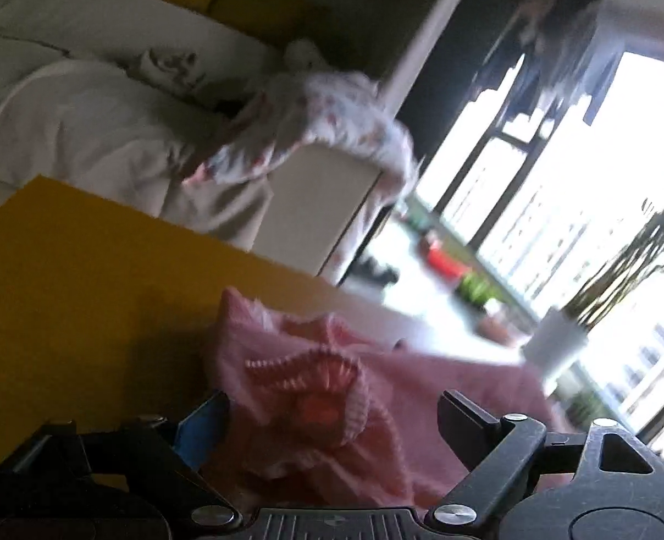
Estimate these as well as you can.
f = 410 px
**Question:** Please report how much more distance separates the camera from the potted plant near x=557, y=341 than from the surface at x=29, y=335.
**Answer:** Approximately 1596 millimeters

**Question:** quick check: the surface at x=560, y=271 or the pink ribbed knit garment near x=331, y=390 closer to cam?
**Answer:** The pink ribbed knit garment near x=331, y=390

**Question:** Camera-to-surface at x=197, y=424 range?
**Answer:** Approximately 108 millimeters

**Question:** Depth estimate for the wooden table near x=29, y=308, please.
**Answer:** Approximately 176 millimeters

**Question:** delta depth the surface at x=499, y=188 vs the surface at x=208, y=417?
**Answer:** Approximately 2971 millimeters

**Question:** I'd like the distance from the camera to the surface at x=546, y=69.
**Answer:** Approximately 1975 millimeters

**Question:** How far into the scene is the surface at x=582, y=235, counting from the camera?
**Answer:** Approximately 2269 millimeters

**Question:** Using depth, how far is the surface at x=582, y=235 from the surface at x=208, y=417?
**Answer:** Approximately 2715 millimeters

